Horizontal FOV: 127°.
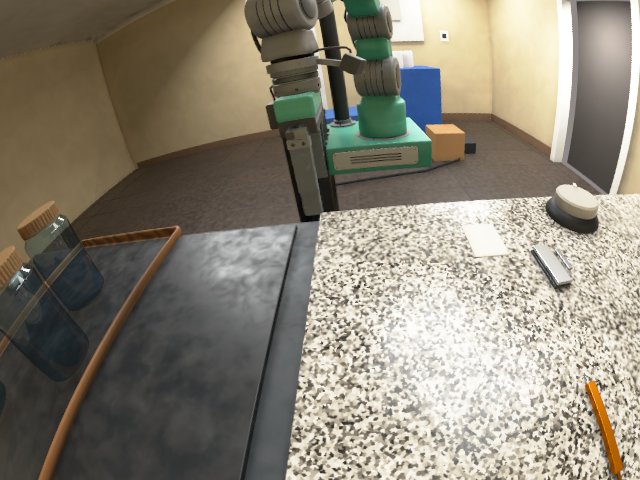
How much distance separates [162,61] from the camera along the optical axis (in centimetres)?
384.8

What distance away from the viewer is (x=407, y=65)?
326.7cm

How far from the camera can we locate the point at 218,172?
3.63 metres

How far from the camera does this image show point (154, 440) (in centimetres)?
24.1

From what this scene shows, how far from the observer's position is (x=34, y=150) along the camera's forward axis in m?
2.66

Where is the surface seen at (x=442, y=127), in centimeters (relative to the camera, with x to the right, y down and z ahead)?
(135.7, -124.6, 283.2)

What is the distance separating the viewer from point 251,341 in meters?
0.35

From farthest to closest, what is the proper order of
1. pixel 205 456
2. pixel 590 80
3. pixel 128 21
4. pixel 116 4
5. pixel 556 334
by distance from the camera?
pixel 128 21 → pixel 116 4 → pixel 590 80 → pixel 556 334 → pixel 205 456

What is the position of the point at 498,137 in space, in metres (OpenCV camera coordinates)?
(2.520, -1.447, 3.355)

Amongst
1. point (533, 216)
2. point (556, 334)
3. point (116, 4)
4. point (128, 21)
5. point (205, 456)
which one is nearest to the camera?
point (205, 456)

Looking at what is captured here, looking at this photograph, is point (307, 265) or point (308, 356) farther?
point (307, 265)

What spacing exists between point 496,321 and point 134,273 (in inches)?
25.72

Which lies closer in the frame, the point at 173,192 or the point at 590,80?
the point at 590,80

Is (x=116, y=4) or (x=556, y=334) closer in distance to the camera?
(x=556, y=334)

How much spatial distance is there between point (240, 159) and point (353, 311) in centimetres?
394.4

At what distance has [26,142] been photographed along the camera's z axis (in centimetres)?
248.2

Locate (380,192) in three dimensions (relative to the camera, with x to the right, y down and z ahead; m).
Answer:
(0.527, -0.414, 2.452)

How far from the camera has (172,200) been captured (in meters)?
3.15

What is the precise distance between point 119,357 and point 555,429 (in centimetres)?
57.7

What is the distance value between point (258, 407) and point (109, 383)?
0.24 m

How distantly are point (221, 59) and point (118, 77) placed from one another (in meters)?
2.26

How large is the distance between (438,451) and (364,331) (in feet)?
0.56

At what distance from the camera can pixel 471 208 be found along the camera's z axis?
52.1cm
